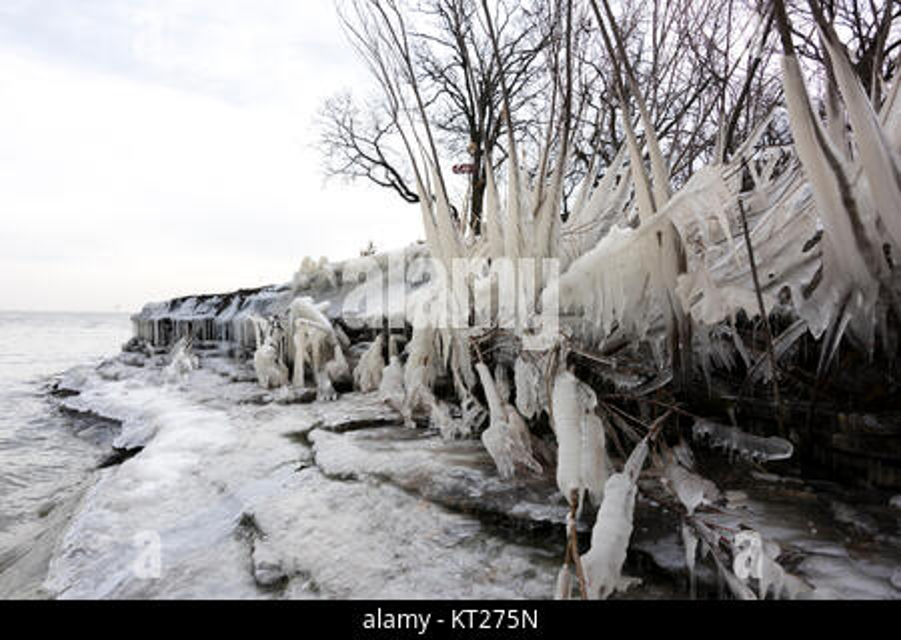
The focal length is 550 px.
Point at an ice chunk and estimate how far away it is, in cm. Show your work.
Position in the image: (613, 531)
Edge pixels: (599, 599), (641, 441)
Size in the image = √((641 − 599)² + (599 − 441)²) = 163 px
Actual size ≈ 42.0 cm
Distance = focal length × actual size ÷ size in the image = 550 × 42.0 ÷ 163 = 141.7 cm
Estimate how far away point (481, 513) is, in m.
1.94
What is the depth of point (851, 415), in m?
1.84
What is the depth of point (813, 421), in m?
1.96
